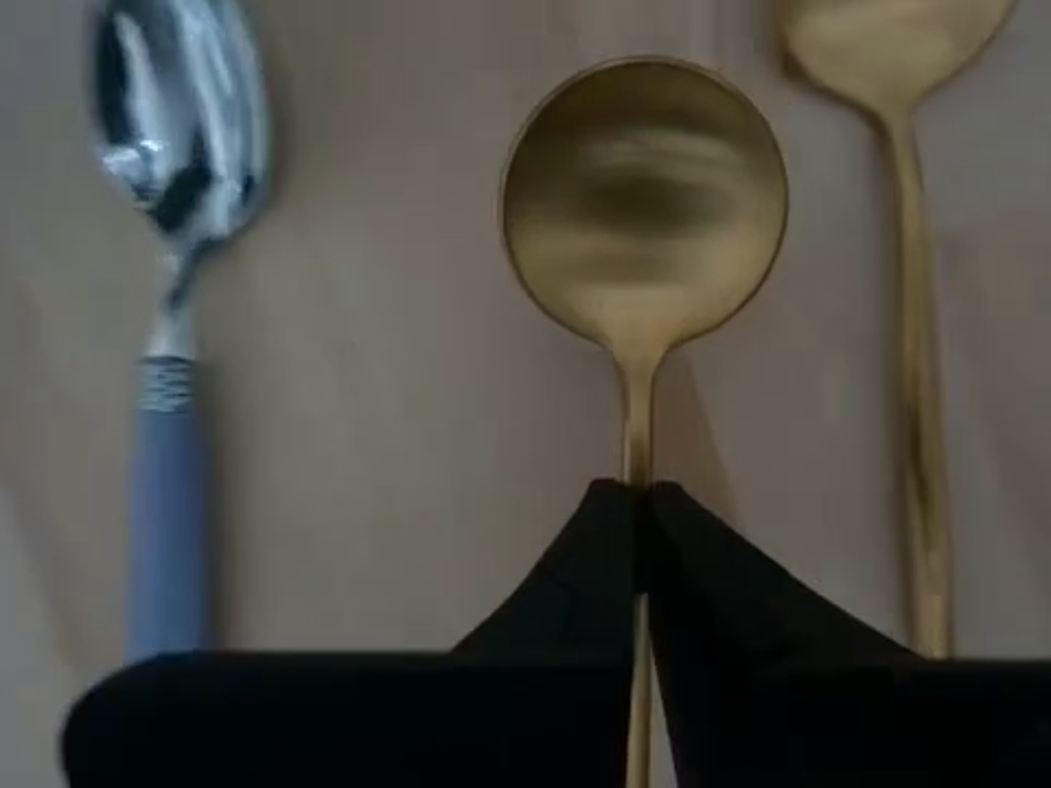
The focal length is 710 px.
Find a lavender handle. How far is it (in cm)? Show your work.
Pixel: (171, 592)
Edges: (130, 508), (206, 509)
Size in pixels = √((206 − 130)² + (509 − 508)²) = 76 px
True size ≈ 1.5 cm
Distance from the camera = focal length × true size / size in pixels = 710 × 1.5 / 76 = 14.0 cm
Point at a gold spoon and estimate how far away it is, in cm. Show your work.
Pixel: (644, 193)
Edges: (504, 185), (732, 313)
Size in pixels = √((732 − 504)² + (313 − 185)²) = 261 px
True size ≈ 3.9 cm
Distance from the camera = focal length × true size / size in pixels = 710 × 3.9 / 261 = 10.6 cm
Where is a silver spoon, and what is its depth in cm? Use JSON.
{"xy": [176, 68], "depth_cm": 12.2}
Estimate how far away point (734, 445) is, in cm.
13.1
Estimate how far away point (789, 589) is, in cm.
7.1
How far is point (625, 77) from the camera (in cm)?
10.1
